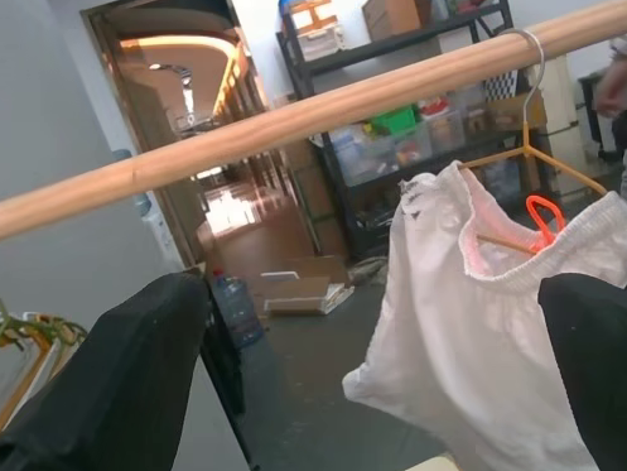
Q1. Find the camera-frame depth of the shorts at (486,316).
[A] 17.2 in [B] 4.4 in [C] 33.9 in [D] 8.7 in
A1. [A] 17.2 in

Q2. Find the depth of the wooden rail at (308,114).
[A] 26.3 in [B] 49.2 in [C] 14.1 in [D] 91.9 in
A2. [C] 14.1 in

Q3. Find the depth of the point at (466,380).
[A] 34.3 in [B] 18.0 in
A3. [B] 18.0 in

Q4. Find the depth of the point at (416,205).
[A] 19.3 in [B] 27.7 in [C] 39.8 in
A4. [A] 19.3 in

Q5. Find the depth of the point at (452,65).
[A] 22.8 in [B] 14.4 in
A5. [B] 14.4 in

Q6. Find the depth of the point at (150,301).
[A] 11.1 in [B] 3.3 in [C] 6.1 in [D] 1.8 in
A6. [B] 3.3 in

